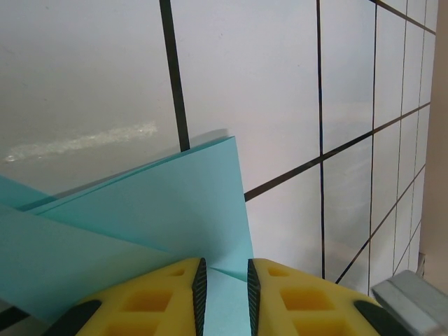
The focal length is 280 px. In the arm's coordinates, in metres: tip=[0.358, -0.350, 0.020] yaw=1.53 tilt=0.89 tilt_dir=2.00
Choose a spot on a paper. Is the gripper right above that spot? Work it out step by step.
Paper: at (161, 210)
Going straight down, the gripper lands at: (207, 262)
Gap right in the image ≈ -0.020 m
Gap up in the image ≈ 0.022 m
Image right, in the arm's axes = (cos(yaw), sin(yaw)) = (cos(1.53), sin(1.53)) = (0.041, 0.999)
Image up, in the arm's axes = (-sin(yaw), cos(yaw)) = (-0.999, 0.041)
Move = gap right × image right + gap up × image up = -0.020 × (0.041, 0.999) + 0.022 × (-0.999, 0.041) = (-0.023, -0.019) m
Target = tip + move = (0.358, -0.350) + (-0.023, -0.019) = (0.335, -0.369) m
Length of the move = √((-0.023)² + (-0.019)²) = 0.030 m
Lined up (within 0.02 m)? 0.030 ≥ 0.02, so no
